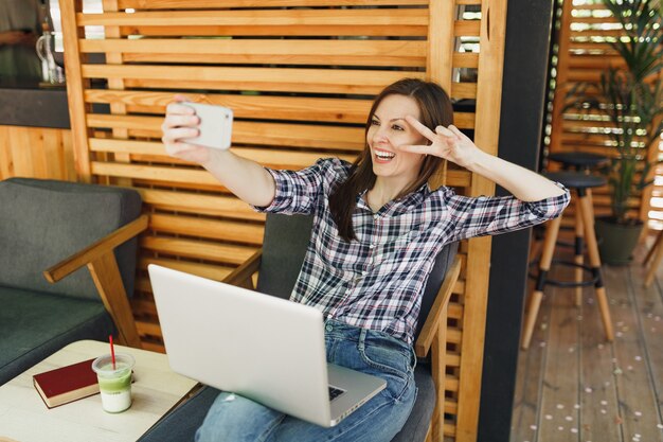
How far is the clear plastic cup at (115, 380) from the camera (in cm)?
164.6
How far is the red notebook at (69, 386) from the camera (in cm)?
173.8
